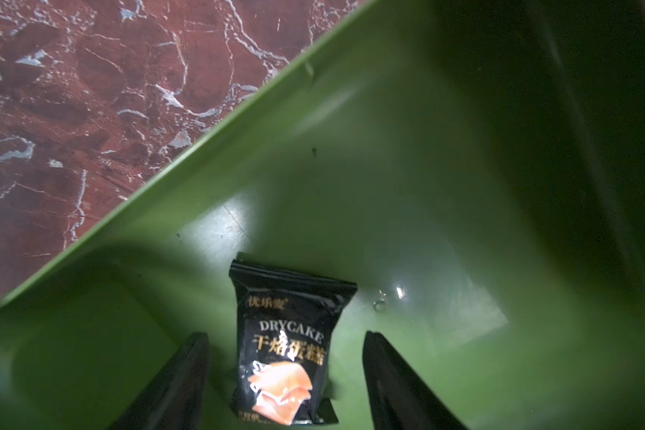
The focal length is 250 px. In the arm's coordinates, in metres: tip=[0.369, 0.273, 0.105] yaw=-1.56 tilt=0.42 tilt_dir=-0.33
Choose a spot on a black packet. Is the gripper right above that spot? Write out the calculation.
Black packet: at (292, 303)
Going straight down, the gripper lands at: (282, 325)
Gap right in the image ≈ 0.004 m
Gap up in the image ≈ 0.008 m
Image right, in the arm's axes = (cos(yaw), sin(yaw)) = (cos(-1.56), sin(-1.56)) = (0.011, -1.000)
Image up, in the arm's axes = (-sin(yaw), cos(yaw)) = (1.000, 0.011)
Move = gap right * image right + gap up * image up = 0.004 * (0.011, -1.000) + 0.008 * (1.000, 0.011) = (0.008, -0.004) m
New position = tip + move = (0.369, 0.273) + (0.008, -0.004) = (0.377, 0.269) m
Distance to move = sqrt(0.008^2 + (-0.004)^2) = 0.009 m
Lined up (within 0.02 m)? 0.009 < 0.02, so yes
